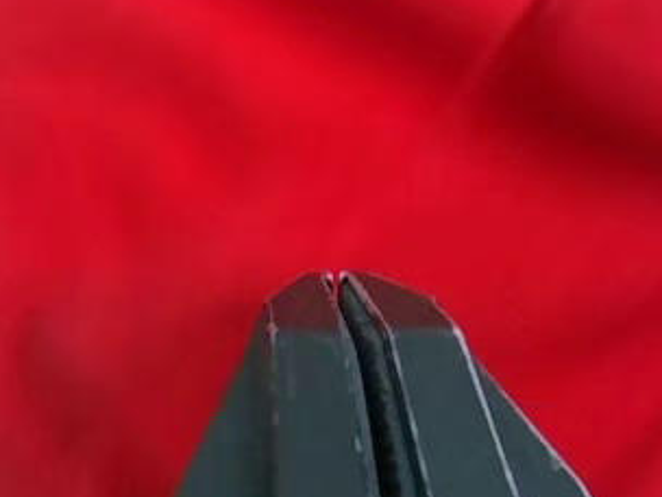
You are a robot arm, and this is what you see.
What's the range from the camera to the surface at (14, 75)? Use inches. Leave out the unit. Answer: 6.2
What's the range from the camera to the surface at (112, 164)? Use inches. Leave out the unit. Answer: 5.6
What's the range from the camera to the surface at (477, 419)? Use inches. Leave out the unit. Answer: 2.7
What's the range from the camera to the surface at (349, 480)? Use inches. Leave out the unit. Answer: 2.4
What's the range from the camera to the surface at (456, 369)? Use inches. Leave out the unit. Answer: 2.8
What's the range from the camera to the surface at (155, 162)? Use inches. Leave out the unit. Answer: 5.6
